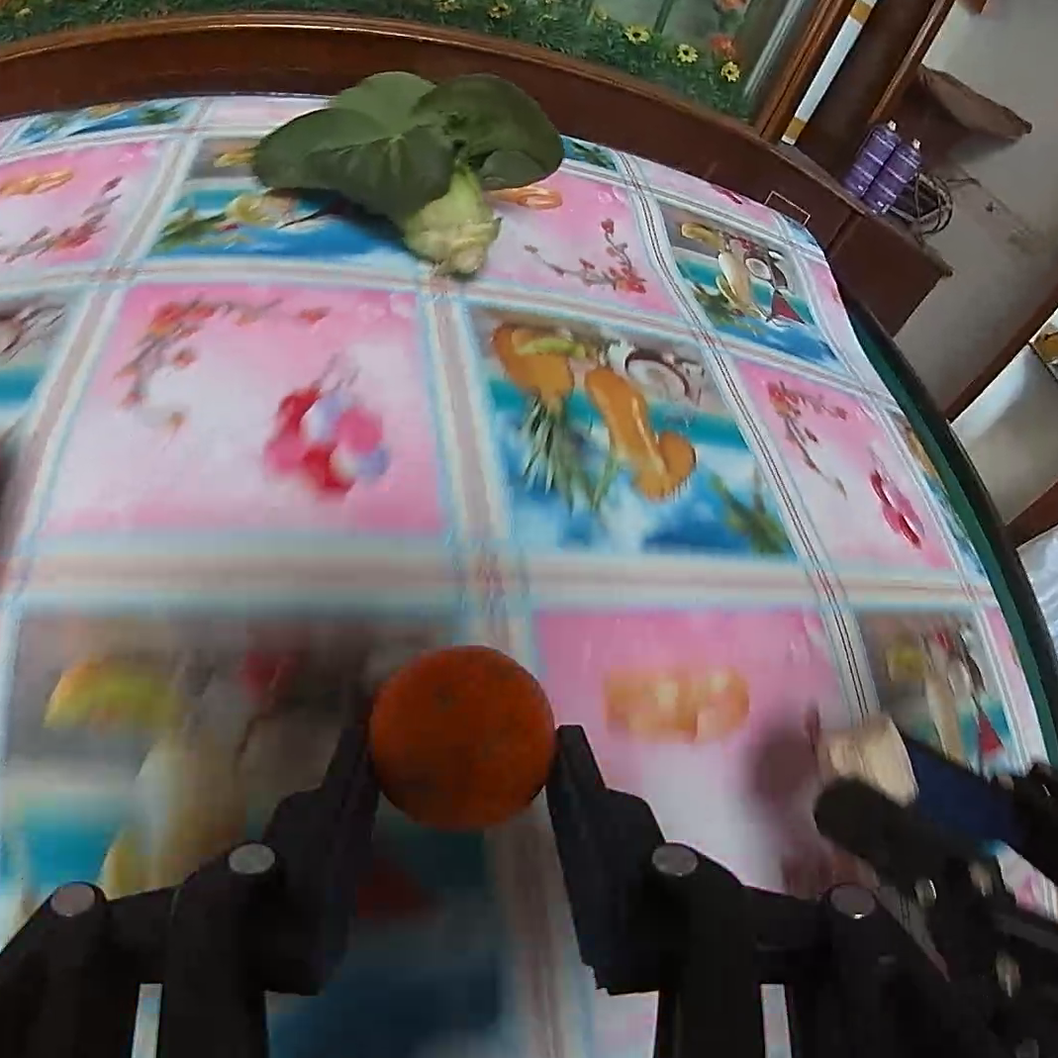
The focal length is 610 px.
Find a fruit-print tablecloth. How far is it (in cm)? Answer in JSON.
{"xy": [271, 401], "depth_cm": 18.6}
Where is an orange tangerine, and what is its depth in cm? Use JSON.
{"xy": [461, 734], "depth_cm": 10.3}
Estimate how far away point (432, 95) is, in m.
0.207
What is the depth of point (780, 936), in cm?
6.3
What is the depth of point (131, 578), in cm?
14.6
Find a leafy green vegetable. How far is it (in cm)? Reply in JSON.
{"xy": [415, 158], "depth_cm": 20.9}
